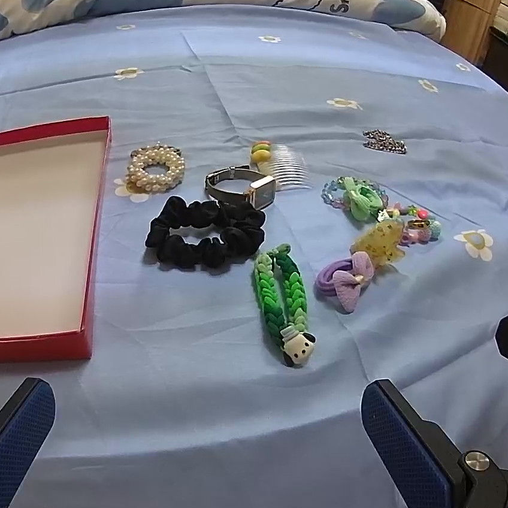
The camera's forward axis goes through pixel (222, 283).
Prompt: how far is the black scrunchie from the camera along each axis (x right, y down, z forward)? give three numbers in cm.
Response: (2.4, -4.0, 28.3)

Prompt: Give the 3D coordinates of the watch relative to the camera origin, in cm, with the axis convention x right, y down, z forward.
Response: (4.5, -7.2, 31.5)

